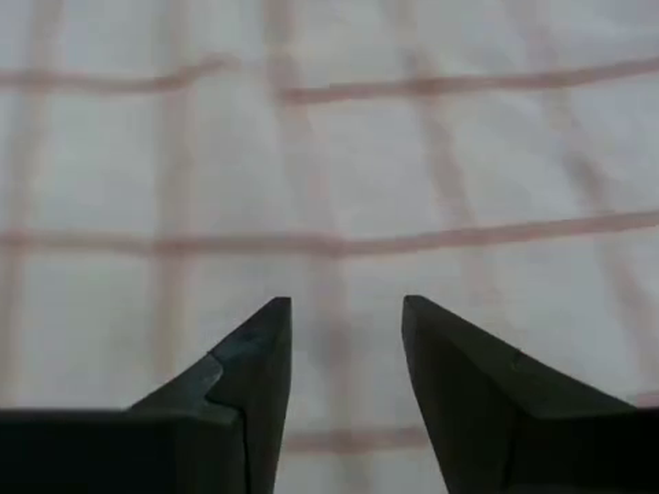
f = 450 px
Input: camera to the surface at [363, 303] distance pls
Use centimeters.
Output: Estimated at 15.5cm.
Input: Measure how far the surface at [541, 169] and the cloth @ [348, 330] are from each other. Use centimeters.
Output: I'd say 10.0cm.
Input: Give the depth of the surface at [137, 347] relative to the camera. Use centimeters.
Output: Estimated at 14.3cm.
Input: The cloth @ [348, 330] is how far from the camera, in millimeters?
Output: That's 152mm.
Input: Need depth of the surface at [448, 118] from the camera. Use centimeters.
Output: It's about 18.0cm away.
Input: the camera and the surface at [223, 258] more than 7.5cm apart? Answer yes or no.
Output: Yes
